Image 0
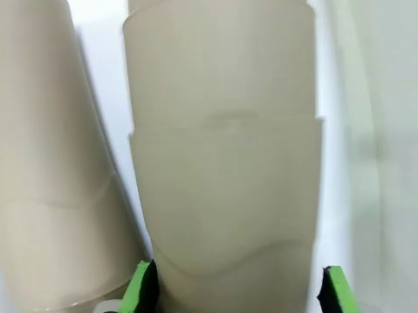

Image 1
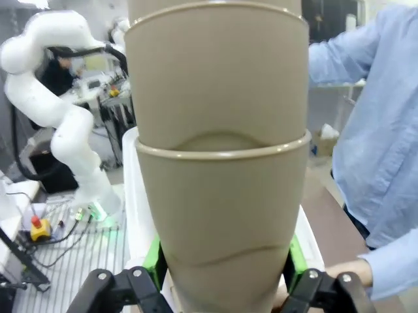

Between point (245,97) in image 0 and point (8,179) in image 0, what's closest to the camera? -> Point (245,97) in image 0
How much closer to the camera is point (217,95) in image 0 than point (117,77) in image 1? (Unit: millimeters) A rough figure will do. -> 2659 millimetres
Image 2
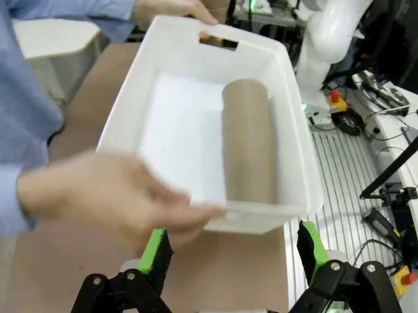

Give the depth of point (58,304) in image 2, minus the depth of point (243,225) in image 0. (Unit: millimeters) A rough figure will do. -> 238 millimetres
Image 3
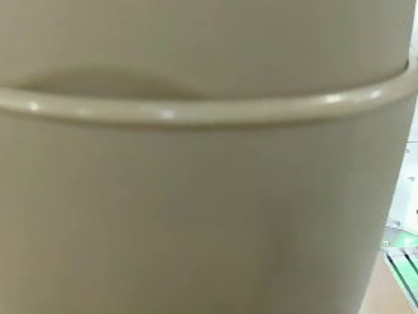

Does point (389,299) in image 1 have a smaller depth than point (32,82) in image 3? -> No
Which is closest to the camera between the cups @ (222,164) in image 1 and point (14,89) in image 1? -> The cups @ (222,164) in image 1
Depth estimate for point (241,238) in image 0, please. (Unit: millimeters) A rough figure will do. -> 96 millimetres
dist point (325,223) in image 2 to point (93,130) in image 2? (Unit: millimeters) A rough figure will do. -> 720 millimetres
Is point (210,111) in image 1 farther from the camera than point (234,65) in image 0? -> No
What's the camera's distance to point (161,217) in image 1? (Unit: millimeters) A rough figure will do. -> 89 millimetres
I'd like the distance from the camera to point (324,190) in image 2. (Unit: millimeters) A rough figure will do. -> 699 millimetres
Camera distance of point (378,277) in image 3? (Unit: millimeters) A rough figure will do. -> 500 millimetres
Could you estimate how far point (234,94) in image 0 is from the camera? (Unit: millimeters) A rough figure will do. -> 90 millimetres
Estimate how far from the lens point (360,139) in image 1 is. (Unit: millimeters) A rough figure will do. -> 521 millimetres
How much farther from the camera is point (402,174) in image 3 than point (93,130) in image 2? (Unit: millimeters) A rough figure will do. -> 259 millimetres
